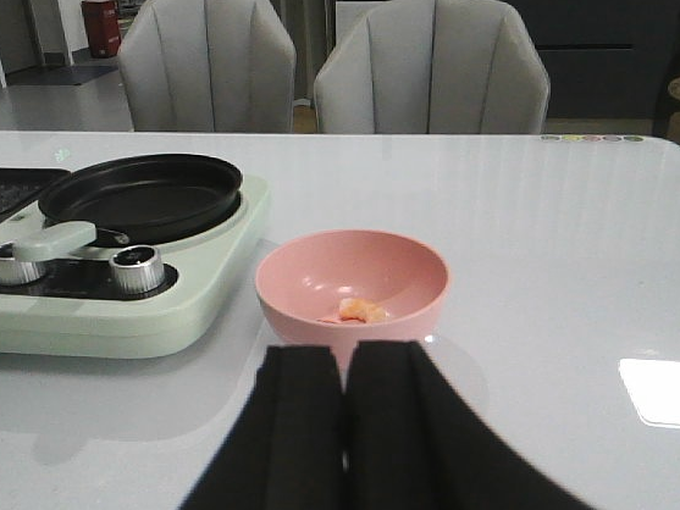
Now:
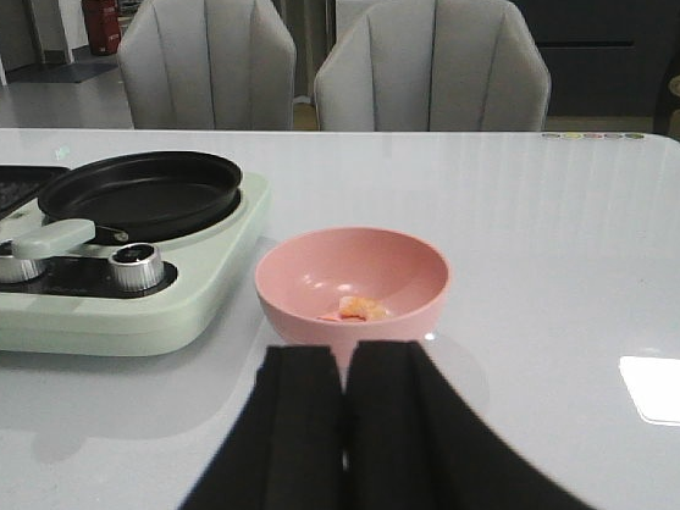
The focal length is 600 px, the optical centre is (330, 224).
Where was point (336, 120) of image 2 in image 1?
[336, 122]
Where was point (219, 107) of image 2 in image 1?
[219, 110]
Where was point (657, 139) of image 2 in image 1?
[656, 142]
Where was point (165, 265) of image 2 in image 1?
[166, 267]
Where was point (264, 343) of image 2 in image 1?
[264, 344]
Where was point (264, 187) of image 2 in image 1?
[264, 189]
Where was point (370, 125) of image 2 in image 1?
[370, 127]
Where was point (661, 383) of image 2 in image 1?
[660, 385]
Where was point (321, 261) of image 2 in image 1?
[321, 263]
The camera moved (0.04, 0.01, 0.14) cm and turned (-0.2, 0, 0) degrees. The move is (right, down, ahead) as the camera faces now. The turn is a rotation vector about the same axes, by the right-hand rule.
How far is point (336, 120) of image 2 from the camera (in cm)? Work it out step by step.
In image 1: (336, 122)
Lens distortion: small
Corrected for the turn = (336, 122) rotated by (0.2, 0, 0) degrees = (336, 120)
Parallax in x = 336 - 336 = 0 px, too small to triangulate
Depth ≈ 127.4 cm
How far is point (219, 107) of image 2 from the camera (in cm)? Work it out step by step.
In image 1: (219, 110)
Lens distortion: small
Corrected for the turn = (219, 110) rotated by (0.2, 0, 0) degrees = (219, 108)
Parallax in y = 108 - 107 = 1 px, too small to triangulate
Depth ≈ 180.7 cm
